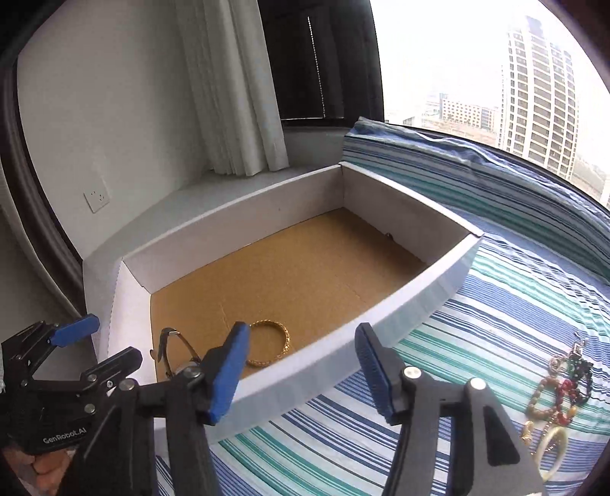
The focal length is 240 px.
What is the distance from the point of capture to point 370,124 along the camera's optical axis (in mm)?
549

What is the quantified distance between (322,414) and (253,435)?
0.080m

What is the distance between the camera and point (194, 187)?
77.7 centimetres

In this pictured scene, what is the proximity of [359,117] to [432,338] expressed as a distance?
0.602 m

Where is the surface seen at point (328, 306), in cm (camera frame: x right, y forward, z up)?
(3.6, 31.4, -6.0)

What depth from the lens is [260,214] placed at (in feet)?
1.359

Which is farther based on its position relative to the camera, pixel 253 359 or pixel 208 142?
pixel 208 142

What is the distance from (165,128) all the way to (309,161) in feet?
1.847

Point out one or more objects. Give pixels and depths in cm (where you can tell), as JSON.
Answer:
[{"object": "pale jade bangle", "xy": [553, 443]}, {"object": "striped cloth", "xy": [477, 343], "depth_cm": 22.8}, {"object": "watch", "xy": [175, 353], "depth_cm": 28.2}]

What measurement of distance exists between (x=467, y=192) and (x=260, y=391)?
553 mm

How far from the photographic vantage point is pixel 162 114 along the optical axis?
622 mm

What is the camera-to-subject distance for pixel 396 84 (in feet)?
1.657

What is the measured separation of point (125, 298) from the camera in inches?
10.96

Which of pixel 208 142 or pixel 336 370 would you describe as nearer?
pixel 336 370

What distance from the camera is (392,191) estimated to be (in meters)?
0.345

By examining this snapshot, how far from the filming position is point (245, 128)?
630mm

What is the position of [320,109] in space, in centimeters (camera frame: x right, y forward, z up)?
(6.8, 69.6, 54.1)

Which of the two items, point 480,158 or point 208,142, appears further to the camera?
point 208,142
